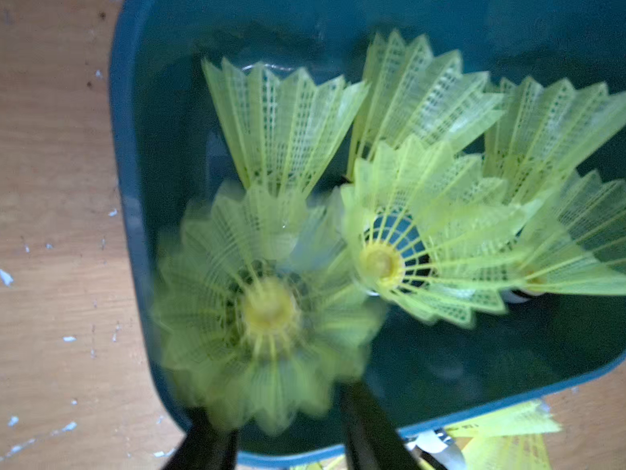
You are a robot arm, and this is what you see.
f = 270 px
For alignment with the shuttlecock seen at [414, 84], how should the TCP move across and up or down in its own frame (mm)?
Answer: right by 55, up by 88
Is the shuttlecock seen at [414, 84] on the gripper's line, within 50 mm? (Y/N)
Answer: N.
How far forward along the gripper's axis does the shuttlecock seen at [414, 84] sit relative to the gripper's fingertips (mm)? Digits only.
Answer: 65
